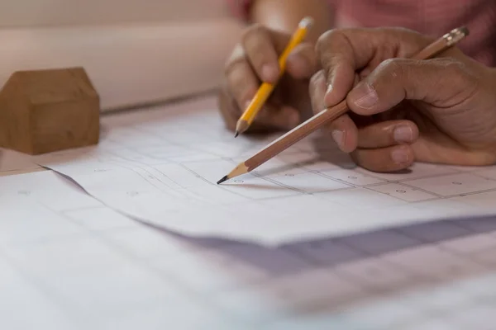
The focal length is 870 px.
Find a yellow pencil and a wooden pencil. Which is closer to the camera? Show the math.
Yellow pencil: at (268, 86), depth ≈ 62.2 cm
Wooden pencil: at (331, 114), depth ≈ 53.3 cm
Compare the depths: 53.3 < 62.2
Closer to the camera: wooden pencil
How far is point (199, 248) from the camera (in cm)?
44.3
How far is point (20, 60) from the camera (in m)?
0.647
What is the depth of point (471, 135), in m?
0.569
